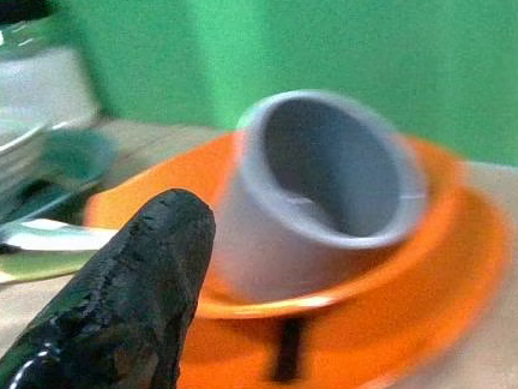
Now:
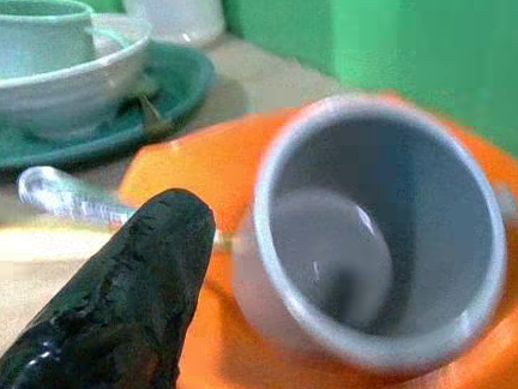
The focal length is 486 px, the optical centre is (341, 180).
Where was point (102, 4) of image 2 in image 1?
out of view
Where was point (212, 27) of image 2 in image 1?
[88, 113]
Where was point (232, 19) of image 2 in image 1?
[106, 103]
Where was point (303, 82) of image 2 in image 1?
[195, 140]
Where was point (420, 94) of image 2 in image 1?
hidden
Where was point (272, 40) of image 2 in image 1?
[152, 112]
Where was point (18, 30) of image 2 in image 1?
out of view
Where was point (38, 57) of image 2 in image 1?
out of view
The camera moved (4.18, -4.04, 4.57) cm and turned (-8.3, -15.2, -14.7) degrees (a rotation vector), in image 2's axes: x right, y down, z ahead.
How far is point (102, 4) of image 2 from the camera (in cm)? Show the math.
Match in image 1: out of view, so can't triangulate
Depth by eye ≈ 55.0 cm
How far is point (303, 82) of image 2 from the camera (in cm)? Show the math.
Match in image 1: (195, 140)
Lens distortion: small
Without the rotation = (195, 140) rotated by (8.3, 15.2, 14.7) degrees = (348, 52)
Shift in x = 348 - 303 = 45 px
Pixels from centre = 348 - 341 = 7 px
Depth = (focal length × move right - pixels from centre × move ahead) / shift = (486 × 4.18 - 7 × 4.57) / 45 = (2031.48 - 31.99) / 45 = 1999.49 / 45 = 44.4 cm
